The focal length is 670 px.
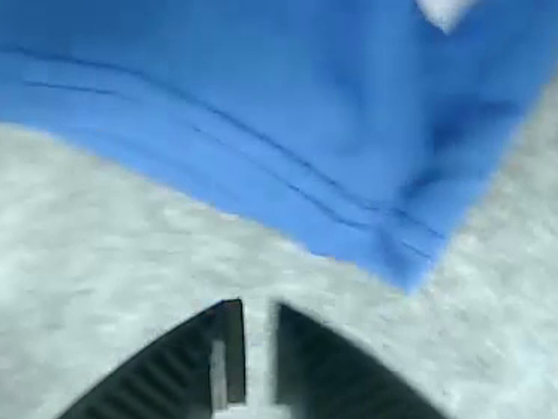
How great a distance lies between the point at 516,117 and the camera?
0.172m

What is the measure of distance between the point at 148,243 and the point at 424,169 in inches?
3.22

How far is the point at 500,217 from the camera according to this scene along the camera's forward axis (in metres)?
0.192

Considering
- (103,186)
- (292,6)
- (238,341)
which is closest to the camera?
(238,341)

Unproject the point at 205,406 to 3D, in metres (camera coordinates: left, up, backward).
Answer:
(0.012, -0.033, -0.113)

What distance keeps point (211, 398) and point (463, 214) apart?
0.293 feet

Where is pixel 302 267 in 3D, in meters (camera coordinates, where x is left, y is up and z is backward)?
(-0.007, -0.017, -0.200)

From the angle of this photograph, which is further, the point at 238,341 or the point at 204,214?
the point at 204,214

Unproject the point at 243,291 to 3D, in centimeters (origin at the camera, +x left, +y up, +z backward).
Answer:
(1.1, -2.5, -20.3)

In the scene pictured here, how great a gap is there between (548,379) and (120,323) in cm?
13.3

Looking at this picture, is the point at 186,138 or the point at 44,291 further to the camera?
the point at 44,291

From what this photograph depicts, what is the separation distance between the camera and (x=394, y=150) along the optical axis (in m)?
0.176

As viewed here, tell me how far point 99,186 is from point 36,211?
21mm

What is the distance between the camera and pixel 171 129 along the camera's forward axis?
18.1cm

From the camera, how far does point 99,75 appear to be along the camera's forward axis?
6.88 inches

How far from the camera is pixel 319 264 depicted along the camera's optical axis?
19.9 centimetres

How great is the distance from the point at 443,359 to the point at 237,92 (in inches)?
4.12

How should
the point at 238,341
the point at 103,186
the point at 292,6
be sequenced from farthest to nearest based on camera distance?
the point at 103,186 > the point at 292,6 > the point at 238,341

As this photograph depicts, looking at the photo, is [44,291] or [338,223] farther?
[44,291]

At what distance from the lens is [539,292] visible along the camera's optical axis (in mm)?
199

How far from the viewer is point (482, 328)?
0.672 ft

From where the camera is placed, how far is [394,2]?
0.550ft

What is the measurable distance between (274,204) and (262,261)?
22mm
